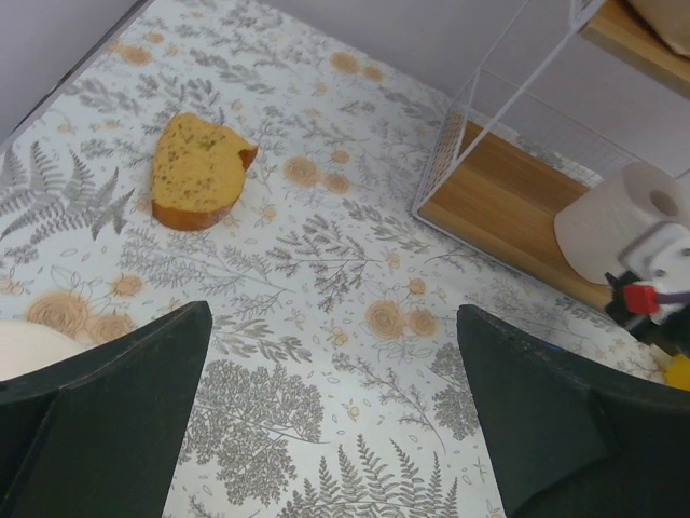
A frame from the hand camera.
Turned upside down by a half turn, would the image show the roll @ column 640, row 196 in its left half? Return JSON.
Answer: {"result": "yes"}
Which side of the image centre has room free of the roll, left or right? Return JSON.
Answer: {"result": "left"}
